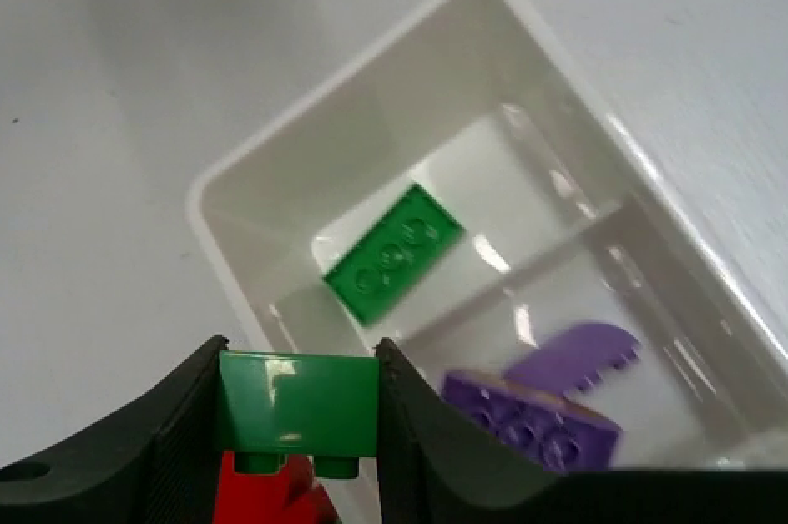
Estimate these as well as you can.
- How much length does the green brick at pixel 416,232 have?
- about 2.5 in
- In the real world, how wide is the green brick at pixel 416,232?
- about 1.3 in
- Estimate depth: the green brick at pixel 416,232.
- about 11.8 in
